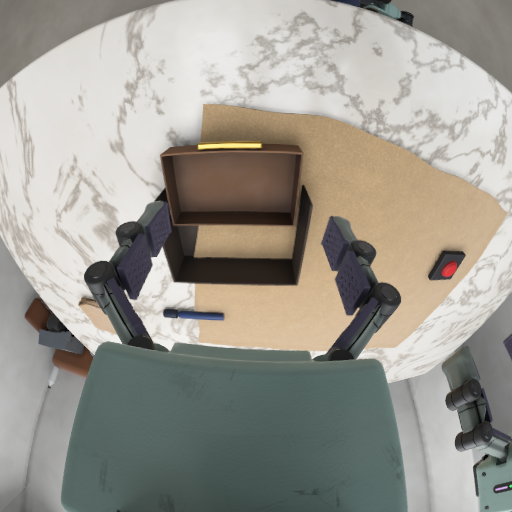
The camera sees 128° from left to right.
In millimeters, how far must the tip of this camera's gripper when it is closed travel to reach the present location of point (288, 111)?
215

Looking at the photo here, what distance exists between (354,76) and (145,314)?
68.8 centimetres

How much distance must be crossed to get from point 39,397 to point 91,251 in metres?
2.238

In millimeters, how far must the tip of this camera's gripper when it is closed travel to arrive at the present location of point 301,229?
206

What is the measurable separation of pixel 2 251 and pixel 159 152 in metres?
1.984

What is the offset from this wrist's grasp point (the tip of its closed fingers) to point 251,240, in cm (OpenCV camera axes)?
(-0.3, -0.7, 25.2)

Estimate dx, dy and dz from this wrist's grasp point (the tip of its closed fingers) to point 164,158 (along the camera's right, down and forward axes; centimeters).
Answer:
(-11.4, -10.8, 12.4)

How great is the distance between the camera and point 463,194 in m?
0.309

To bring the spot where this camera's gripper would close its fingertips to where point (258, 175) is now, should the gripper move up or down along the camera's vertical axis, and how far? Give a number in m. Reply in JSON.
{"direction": "up", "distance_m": 0.095}

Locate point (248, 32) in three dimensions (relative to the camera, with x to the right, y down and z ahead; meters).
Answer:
(-0.009, -0.276, 0.186)

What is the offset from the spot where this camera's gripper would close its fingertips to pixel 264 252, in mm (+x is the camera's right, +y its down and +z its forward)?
(20, 13, 270)

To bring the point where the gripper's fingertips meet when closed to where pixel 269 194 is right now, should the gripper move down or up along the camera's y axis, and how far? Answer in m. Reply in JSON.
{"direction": "up", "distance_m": 0.072}

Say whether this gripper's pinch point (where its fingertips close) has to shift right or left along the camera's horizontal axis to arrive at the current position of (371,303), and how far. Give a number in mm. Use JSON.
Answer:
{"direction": "right", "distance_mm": 53}

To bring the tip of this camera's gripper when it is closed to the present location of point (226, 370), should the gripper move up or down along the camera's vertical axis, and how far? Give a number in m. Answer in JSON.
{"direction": "down", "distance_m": 0.045}

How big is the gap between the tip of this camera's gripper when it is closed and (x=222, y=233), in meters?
0.249

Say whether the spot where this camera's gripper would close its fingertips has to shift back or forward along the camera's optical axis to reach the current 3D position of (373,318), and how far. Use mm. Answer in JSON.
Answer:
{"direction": "back", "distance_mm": 59}

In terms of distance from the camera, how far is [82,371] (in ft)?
4.445

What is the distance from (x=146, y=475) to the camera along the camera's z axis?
26mm

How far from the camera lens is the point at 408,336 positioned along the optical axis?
66.2 centimetres

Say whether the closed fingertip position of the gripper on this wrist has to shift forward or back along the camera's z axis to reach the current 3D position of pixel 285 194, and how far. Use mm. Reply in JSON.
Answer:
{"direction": "forward", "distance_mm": 191}
